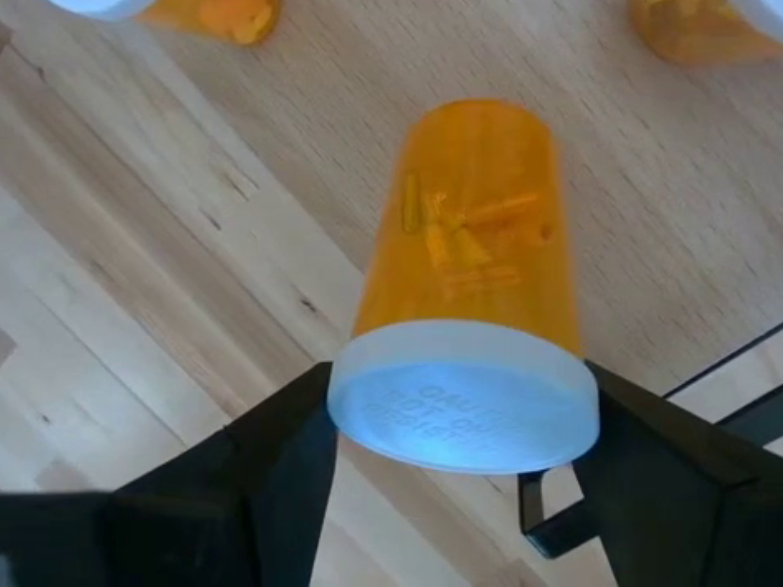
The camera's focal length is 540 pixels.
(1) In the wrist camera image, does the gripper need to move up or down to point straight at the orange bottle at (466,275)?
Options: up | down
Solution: up
